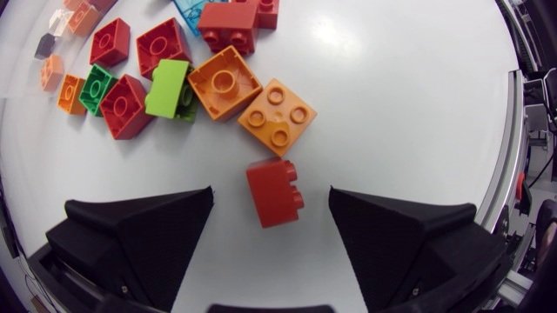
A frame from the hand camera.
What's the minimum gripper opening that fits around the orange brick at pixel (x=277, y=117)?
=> 3.1 centimetres
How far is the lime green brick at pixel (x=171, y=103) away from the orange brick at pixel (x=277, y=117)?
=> 5.7 centimetres
